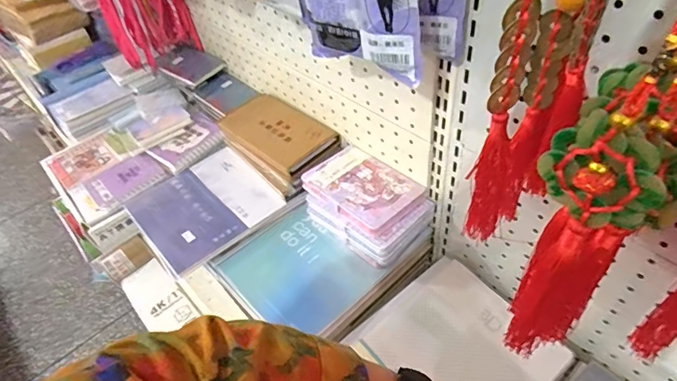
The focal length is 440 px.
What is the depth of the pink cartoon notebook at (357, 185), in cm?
59.7
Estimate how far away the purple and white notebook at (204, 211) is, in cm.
67.9
